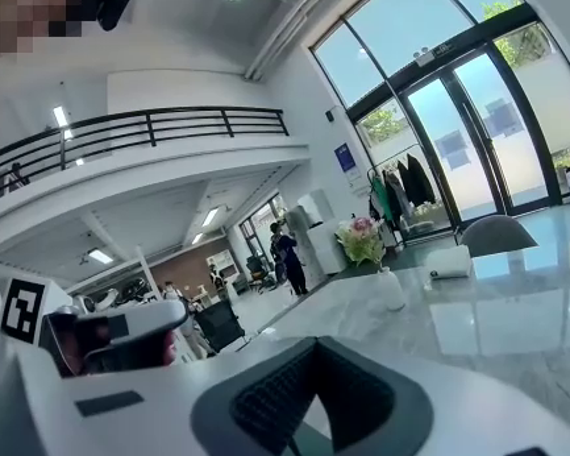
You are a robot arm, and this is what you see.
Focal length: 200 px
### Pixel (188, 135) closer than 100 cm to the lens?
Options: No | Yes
No

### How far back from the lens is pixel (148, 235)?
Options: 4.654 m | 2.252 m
4.654 m

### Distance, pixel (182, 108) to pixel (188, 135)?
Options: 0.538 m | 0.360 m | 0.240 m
0.538 m

